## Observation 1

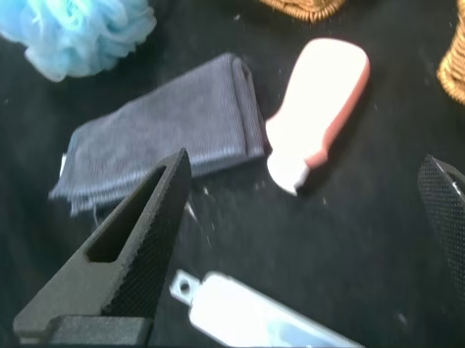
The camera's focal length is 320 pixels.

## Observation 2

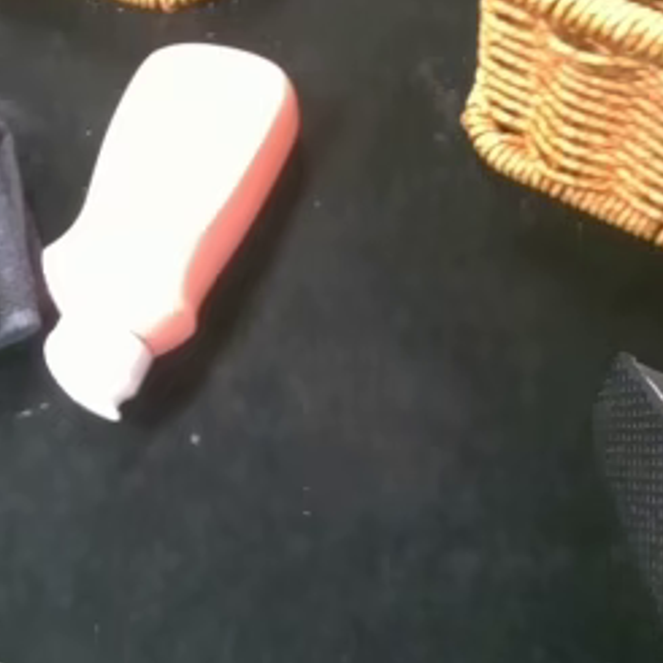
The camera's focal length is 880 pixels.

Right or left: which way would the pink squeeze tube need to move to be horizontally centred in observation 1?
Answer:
Left
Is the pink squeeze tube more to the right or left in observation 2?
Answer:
Left
